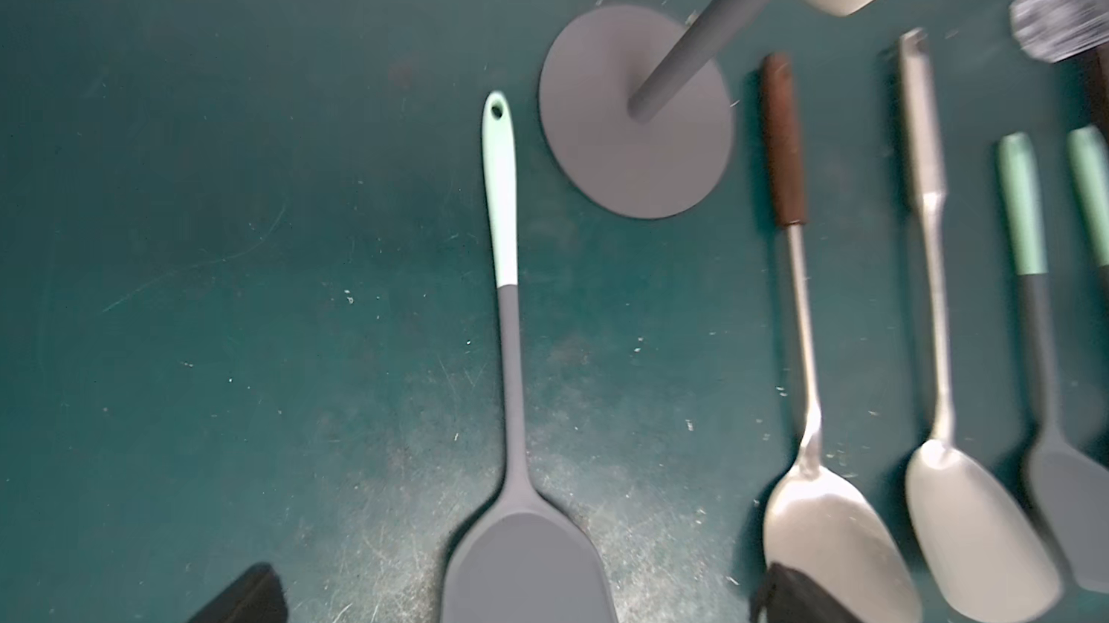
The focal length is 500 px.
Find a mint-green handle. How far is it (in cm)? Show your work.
Pixel: (1014, 154)
Edges: (1013, 134), (1031, 274)
Size in pixels = sqrt((1031 - 1013)**2 + (274 - 134)**2) = 141 px
Physical size ~ 10.7 cm
Depth = focal length * physical size / size in pixels = 500 * 10.7 / 141 = 37.9 cm
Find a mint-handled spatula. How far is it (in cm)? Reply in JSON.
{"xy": [1103, 547], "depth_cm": 33.4}
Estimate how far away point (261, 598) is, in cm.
8.9
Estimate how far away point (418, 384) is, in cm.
28.3
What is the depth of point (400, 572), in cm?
27.0
